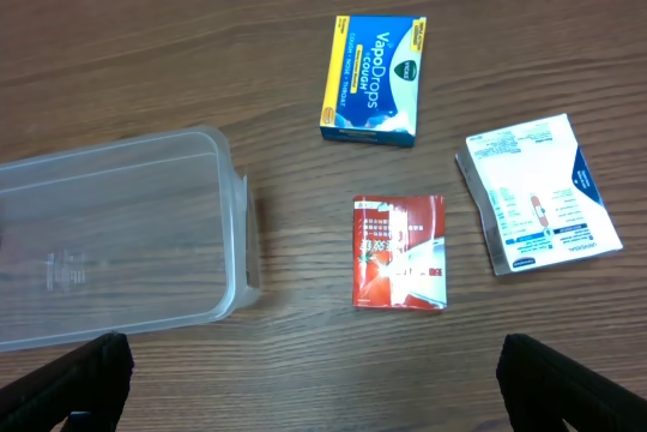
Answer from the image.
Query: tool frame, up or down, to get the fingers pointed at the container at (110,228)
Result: down
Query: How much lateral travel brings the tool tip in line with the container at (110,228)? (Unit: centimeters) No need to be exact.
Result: 19 centimeters left
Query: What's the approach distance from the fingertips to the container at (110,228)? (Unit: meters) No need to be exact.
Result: roughly 0.26 meters
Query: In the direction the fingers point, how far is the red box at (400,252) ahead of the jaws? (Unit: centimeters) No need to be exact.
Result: roughly 19 centimeters
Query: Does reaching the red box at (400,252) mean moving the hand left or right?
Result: right
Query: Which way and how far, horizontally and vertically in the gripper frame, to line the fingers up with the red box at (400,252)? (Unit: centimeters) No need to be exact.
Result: 7 centimeters right, 8 centimeters down
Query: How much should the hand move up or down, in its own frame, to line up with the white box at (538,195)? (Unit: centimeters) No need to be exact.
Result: 3 centimeters down
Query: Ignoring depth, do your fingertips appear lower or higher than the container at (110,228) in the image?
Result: lower
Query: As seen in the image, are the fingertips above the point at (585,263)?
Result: nope
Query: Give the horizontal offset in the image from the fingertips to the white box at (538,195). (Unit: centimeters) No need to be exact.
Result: 17 centimeters right
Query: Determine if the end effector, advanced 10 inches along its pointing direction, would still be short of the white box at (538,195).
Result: nope
